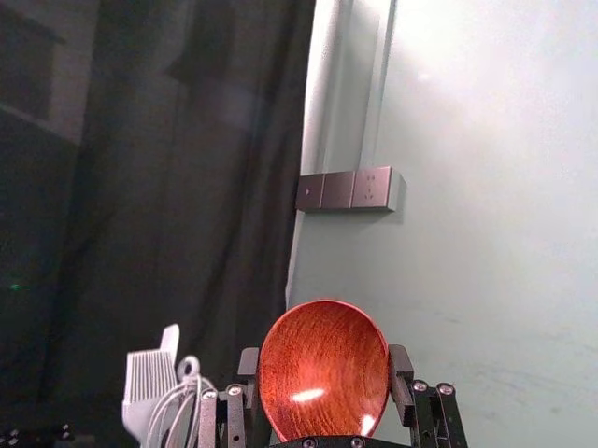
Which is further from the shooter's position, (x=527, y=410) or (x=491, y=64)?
(x=491, y=64)

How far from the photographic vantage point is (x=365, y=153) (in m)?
0.833

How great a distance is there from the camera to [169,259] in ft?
2.606

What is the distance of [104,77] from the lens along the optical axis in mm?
706

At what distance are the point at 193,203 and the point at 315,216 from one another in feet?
0.942

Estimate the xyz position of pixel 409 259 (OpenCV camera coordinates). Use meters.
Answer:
(0.216, 0.068, 0.714)

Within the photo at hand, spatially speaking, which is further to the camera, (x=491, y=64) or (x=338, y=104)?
(x=338, y=104)

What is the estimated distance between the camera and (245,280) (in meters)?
0.873

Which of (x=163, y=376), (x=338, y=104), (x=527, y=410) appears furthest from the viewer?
(x=338, y=104)

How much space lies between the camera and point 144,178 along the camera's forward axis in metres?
0.764

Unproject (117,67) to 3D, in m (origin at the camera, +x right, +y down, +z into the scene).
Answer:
(-0.357, -0.311, 0.720)

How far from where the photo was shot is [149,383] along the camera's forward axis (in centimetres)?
24.5

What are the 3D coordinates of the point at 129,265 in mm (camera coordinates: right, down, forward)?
(-347, 84, 752)

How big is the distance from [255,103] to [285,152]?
0.140 m

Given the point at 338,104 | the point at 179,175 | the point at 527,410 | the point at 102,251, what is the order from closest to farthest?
1. the point at 527,410
2. the point at 102,251
3. the point at 179,175
4. the point at 338,104

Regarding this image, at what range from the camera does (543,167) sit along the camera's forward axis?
1.915ft

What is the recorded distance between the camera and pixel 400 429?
2.183ft

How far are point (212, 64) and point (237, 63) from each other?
6.6 cm

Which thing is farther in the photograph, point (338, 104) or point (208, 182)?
point (338, 104)

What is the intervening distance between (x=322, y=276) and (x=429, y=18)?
0.613m

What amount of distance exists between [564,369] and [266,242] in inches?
24.02

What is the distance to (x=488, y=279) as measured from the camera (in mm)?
610

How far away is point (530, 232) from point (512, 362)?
0.205 m
